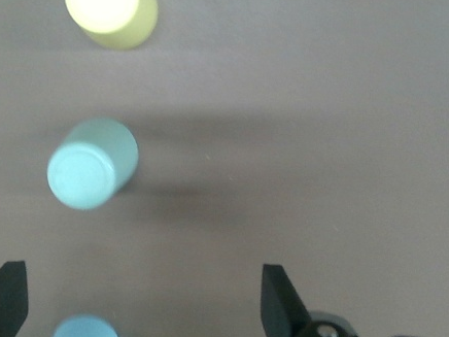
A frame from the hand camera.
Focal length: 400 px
The estimated width of the blue cup at (95, 160) is 0.061 meters.
The camera's distance to the blue cup at (95, 160) comes out to 0.312 meters.
